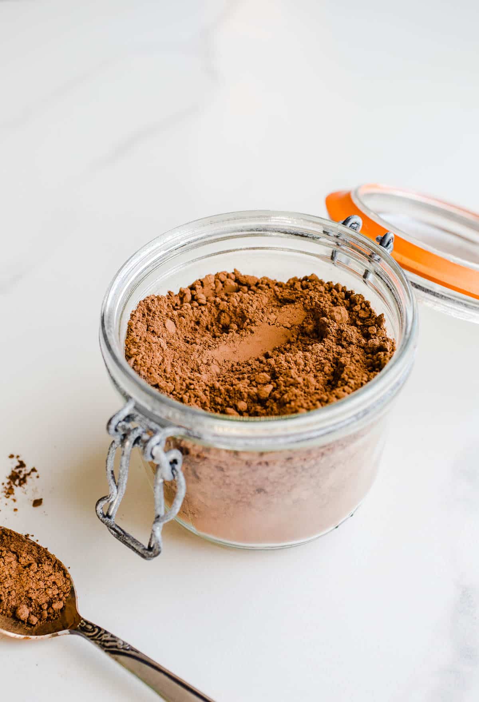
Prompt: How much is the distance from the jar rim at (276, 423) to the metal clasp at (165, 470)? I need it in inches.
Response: 1.4 in

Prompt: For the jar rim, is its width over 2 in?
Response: yep

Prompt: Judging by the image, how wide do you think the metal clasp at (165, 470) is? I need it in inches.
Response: 0.9 in

